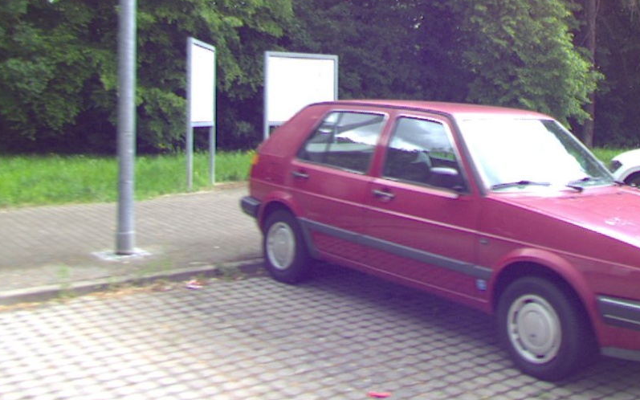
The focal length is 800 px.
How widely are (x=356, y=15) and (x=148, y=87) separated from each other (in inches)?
356

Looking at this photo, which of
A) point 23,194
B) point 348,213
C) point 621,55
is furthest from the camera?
point 621,55

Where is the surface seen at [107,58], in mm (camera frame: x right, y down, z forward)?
(-4796, -3121, 18312)

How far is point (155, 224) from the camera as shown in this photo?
790cm

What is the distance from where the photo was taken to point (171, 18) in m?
18.5

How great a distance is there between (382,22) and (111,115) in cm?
849

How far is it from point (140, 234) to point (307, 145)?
1.88 m

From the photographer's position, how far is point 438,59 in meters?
24.7

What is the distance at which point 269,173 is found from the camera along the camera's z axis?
21.2 ft

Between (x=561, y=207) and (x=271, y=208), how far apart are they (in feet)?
9.35

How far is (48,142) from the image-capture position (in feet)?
71.1

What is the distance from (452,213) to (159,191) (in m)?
6.26

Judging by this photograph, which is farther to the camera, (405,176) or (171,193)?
(171,193)

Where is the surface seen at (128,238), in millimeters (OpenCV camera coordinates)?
(-1547, 286, 6703)

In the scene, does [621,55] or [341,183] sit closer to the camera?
[341,183]

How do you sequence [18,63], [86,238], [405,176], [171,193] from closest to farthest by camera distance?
[405,176], [86,238], [171,193], [18,63]

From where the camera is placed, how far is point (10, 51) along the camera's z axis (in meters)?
18.3

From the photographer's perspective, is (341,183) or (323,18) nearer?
(341,183)

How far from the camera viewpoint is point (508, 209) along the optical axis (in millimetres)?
4517

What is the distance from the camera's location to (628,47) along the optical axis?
90.4ft

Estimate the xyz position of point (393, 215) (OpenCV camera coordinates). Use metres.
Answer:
(0.49, 0.09, 5.20)

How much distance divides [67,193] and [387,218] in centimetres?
558

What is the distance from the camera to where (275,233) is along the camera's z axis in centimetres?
639
